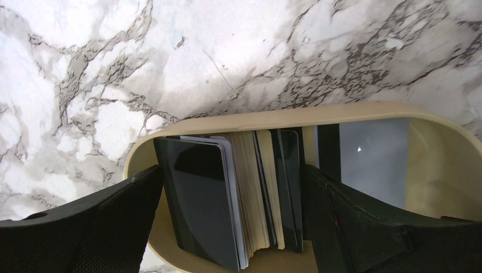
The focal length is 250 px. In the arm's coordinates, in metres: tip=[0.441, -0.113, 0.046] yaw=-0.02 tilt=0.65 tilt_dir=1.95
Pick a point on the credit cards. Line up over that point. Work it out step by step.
Credit cards: at (204, 199)
Where the gripper would land: (231, 170)
Gap right in the image: about -0.013 m
Gap up in the image: about -0.015 m
Image right, in the arm's axes = (cos(yaw), sin(yaw)) = (cos(-0.02), sin(-0.02)) = (1.000, -0.020)
Image up, in the arm's axes = (-sin(yaw), cos(yaw)) = (0.020, 1.000)
Move = gap right * image right + gap up * image up = -0.013 * (1.000, -0.020) + (-0.015) * (0.020, 1.000) = (-0.013, -0.015) m
Target = tip + move = (0.441, -0.113) + (-0.013, -0.015) = (0.428, -0.128) m
Distance to move = sqrt((-0.013)^2 + (-0.015)^2) = 0.01985 m
Lined up before moving (within 0.02 m)? 0.01985 < 0.02, so yes
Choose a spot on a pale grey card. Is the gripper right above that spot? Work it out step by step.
Pale grey card: at (372, 159)
Where the gripper would land: (231, 170)
Gap right in the image: about 0.082 m
Gap up in the image: about 0.007 m
Image right, in the arm's axes = (cos(yaw), sin(yaw)) = (cos(-0.02), sin(-0.02)) = (1.000, -0.020)
Image up, in the arm's axes = (-sin(yaw), cos(yaw)) = (0.020, 1.000)
Move = gap right * image right + gap up * image up = 0.082 * (1.000, -0.020) + 0.007 * (0.020, 1.000) = (0.082, 0.005) m
Target = tip + move = (0.441, -0.113) + (0.082, 0.005) = (0.523, -0.108) m
Distance to move = sqrt(0.082^2 + 0.005^2) = 0.082 m
Lined up (within 0.02 m)? 0.082 >= 0.02, so no
